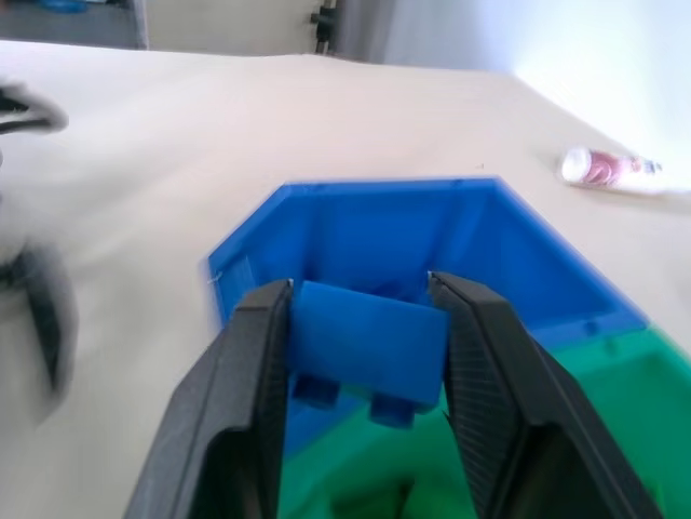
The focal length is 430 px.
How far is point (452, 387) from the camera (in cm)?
8.2
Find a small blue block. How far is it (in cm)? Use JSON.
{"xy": [378, 345], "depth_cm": 8.3}
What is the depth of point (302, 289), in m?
0.089
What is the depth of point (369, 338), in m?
0.084
